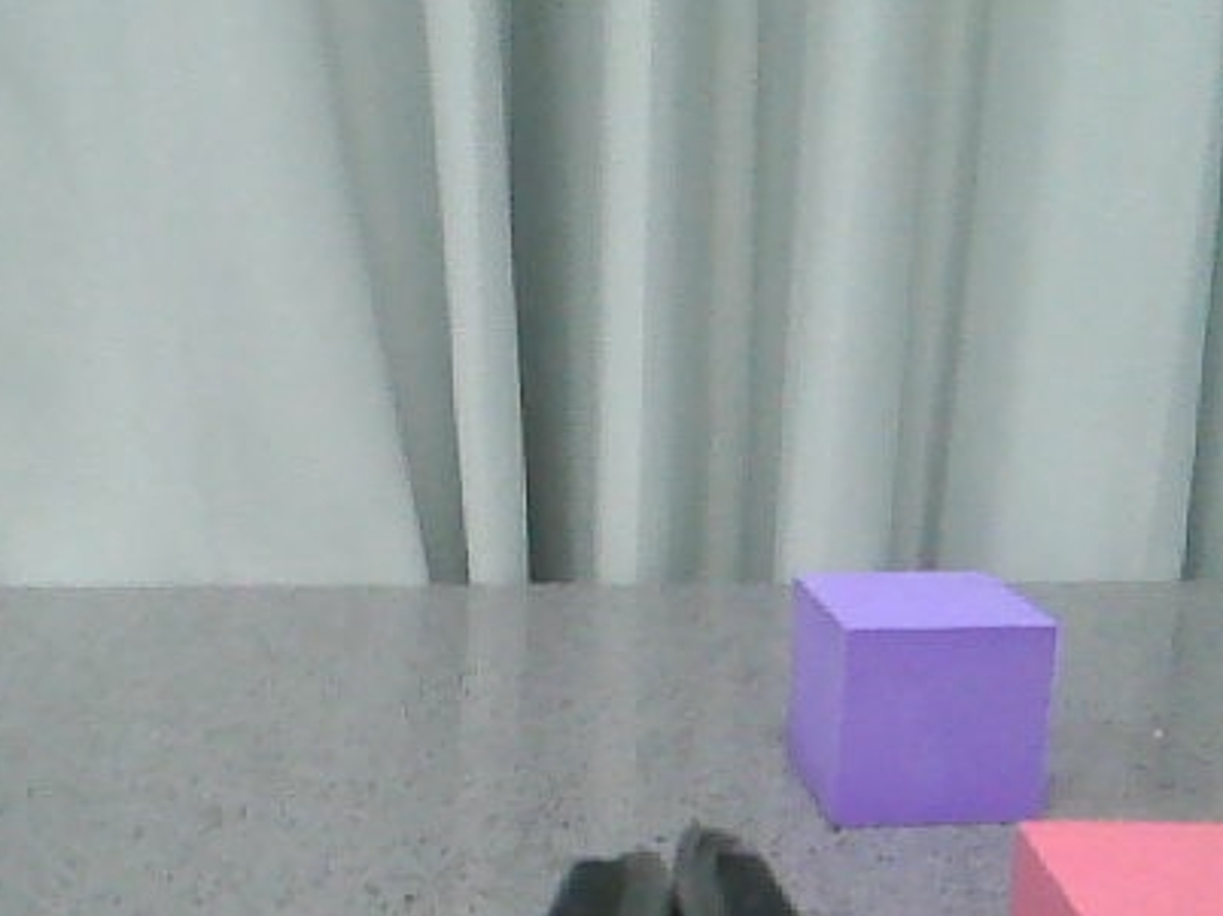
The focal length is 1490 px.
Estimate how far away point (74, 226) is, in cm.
60.8
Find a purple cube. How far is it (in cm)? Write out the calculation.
Position in the image: (920, 689)
Endpoints: (792, 698), (1048, 698)
Size in the image = 1048 - 792 = 256 px
Actual size ≈ 7.6 cm
Depth = focal length · actual size / size in the image = 1490 · 7.6 / 256 = 44.2 cm
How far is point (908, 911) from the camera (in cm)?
37.2
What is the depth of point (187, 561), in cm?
65.1
